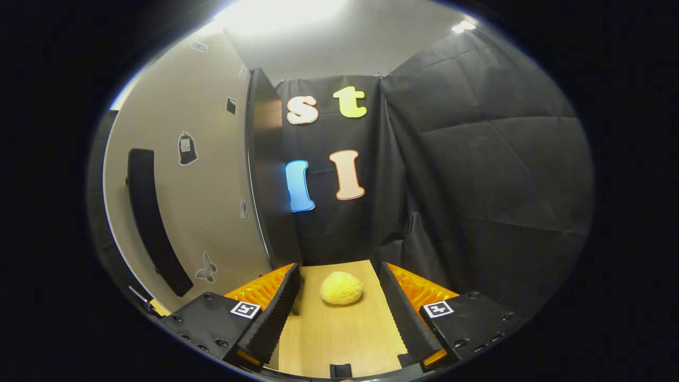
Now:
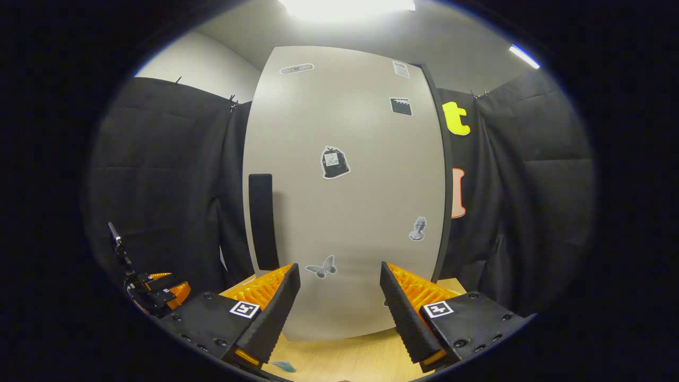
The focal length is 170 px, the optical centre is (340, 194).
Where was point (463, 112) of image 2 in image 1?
[361, 95]
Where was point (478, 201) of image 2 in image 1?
[382, 180]
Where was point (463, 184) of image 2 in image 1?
[357, 164]
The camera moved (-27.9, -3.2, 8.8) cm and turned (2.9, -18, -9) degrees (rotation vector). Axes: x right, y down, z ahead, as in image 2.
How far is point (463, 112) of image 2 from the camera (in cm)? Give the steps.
In image 1: (361, 95)
Lens distortion: too large to triangulate
Depth by eye ≈ 78.5 cm
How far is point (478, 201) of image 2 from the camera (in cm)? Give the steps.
In image 1: (382, 180)
Lens distortion: too large to triangulate
Depth by eye ≈ 75.0 cm
